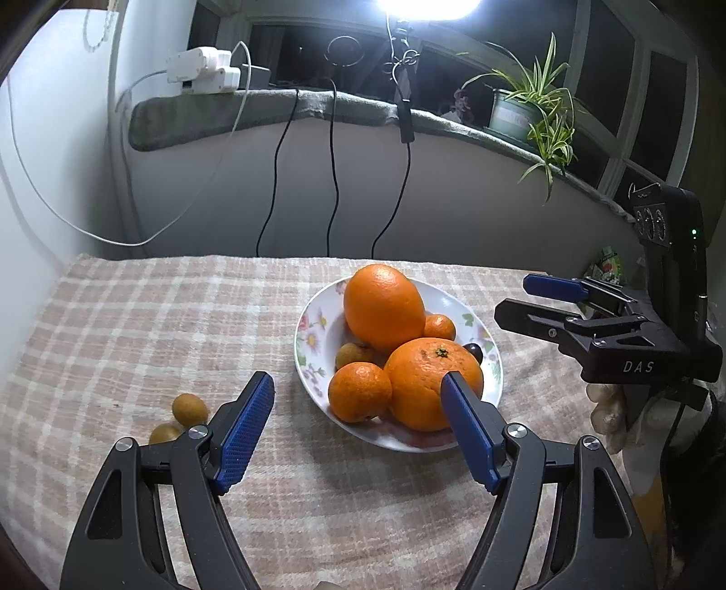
dist the checked cloth at column 158, row 327 to the white floral plate at column 313, row 317, in centimeters? Reply in plain English.
Best guess: 15.5 centimetres.

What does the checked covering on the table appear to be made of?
Woven fabric

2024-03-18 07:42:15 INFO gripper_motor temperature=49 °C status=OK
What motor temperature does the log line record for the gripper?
The log line records a gripper motor temperature of 49 °C.

Find out if point column 274, row 281 is farther than 20 centimetres from the camera
yep

Tell me if the padded sill at column 272, row 109 is nearer to the camera than 10 centimetres.
nope

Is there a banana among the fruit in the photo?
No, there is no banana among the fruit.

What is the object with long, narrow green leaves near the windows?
It is a potted plant with trailing foliage.

